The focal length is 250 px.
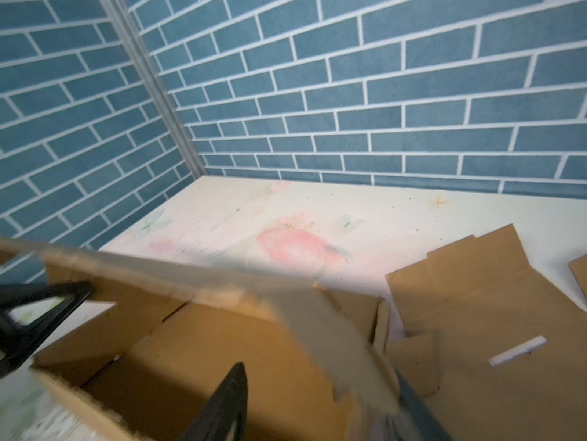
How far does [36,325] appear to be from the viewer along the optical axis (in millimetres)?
239

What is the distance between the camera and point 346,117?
0.474 meters

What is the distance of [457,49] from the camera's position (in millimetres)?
332

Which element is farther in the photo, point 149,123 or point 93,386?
point 149,123

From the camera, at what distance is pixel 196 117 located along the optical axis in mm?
710

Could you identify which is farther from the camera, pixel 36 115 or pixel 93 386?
pixel 36 115

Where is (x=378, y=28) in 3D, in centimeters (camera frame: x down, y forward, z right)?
(-26.3, 36.9, 12.6)

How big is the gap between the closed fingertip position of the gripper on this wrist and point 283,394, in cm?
15.5

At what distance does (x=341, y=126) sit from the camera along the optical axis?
0.488 meters

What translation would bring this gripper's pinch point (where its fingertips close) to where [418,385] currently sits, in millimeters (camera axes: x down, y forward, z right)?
(79, 111, 103)

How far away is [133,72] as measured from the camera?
2.199ft

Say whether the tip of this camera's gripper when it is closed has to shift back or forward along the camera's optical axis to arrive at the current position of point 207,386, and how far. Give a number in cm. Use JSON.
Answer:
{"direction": "forward", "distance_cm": 14.5}

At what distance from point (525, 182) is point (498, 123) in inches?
4.03

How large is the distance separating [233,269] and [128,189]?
1.516 feet

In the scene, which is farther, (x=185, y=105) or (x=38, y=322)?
(x=185, y=105)

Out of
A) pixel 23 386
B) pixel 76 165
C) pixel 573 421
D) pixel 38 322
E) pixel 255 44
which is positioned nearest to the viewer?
pixel 573 421

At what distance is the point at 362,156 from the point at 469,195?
0.660ft

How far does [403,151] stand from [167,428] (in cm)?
48.3

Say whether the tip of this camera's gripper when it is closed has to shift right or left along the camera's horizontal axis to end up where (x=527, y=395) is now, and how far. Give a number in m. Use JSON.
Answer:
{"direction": "right", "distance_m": 0.182}

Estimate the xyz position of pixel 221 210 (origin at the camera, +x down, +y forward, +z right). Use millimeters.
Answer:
(-19, 572, -159)

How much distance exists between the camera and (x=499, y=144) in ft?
1.189

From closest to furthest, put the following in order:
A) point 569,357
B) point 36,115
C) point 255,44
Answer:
point 569,357, point 255,44, point 36,115

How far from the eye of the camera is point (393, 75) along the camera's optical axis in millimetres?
391

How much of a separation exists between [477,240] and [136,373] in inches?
15.17

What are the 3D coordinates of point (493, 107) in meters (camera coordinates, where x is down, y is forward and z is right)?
(-0.150, 0.343, 0.285)

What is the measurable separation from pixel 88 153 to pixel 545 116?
2.823ft

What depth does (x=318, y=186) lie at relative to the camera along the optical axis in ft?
1.756
